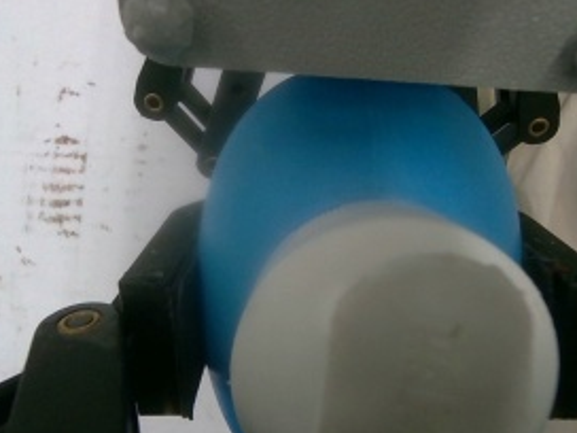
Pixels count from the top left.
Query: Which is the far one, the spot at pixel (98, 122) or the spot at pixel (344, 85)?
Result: That's the spot at pixel (98, 122).
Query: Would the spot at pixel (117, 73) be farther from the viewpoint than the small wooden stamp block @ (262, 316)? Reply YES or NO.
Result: This photo doesn't show any small wooden stamp block.
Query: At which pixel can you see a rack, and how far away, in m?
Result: The camera can't see the rack from here.
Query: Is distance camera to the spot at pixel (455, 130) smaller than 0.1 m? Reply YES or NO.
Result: YES
